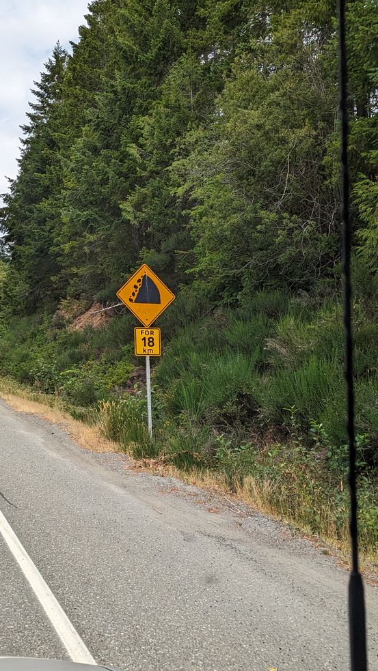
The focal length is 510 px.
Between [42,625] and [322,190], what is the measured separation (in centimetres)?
1082

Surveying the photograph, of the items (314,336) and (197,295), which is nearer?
(314,336)

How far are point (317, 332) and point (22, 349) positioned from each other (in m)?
22.1

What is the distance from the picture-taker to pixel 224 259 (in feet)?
42.5

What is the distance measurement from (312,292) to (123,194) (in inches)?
412

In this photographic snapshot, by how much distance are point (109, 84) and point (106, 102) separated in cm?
77

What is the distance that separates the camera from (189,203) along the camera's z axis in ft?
57.7

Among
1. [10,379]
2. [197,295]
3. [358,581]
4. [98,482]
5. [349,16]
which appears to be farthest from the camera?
[10,379]

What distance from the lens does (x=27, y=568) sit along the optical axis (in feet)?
13.9

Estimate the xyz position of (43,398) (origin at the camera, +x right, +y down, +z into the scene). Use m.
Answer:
(-5.09, 2.22, 17.88)

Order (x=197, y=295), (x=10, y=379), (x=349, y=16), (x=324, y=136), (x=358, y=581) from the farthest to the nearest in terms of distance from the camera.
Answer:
(x=10, y=379)
(x=197, y=295)
(x=324, y=136)
(x=349, y=16)
(x=358, y=581)

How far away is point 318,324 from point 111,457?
4.48m

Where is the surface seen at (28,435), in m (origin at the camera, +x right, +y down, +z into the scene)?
(-3.44, 2.13, 10.95)

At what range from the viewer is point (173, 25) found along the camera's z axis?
1849cm

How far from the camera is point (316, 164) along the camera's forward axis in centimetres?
1159

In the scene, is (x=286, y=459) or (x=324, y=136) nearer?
(x=286, y=459)

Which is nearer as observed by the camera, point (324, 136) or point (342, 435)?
point (342, 435)

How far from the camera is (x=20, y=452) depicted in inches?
360

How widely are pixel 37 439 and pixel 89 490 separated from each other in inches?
162

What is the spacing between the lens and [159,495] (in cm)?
657

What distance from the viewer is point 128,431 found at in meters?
9.99

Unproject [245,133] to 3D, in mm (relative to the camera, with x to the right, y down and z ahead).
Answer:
(1280, -4623, 11757)

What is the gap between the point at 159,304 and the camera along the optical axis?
32.8 ft
